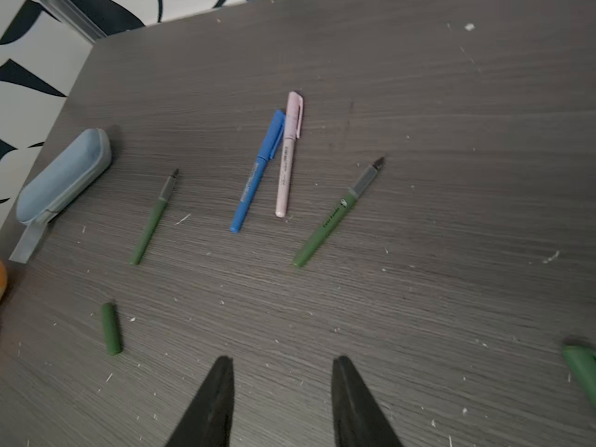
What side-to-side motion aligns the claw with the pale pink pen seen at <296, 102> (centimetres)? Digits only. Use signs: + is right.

+0.6

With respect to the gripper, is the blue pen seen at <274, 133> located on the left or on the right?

left

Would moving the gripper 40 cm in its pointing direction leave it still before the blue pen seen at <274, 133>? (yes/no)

no

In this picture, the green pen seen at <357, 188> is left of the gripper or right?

right

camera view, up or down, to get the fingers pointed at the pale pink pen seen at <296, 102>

up

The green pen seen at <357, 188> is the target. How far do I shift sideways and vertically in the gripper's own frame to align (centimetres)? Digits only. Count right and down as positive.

(+6.2, +3.7)

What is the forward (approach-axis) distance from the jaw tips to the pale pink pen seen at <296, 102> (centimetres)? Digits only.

29.9

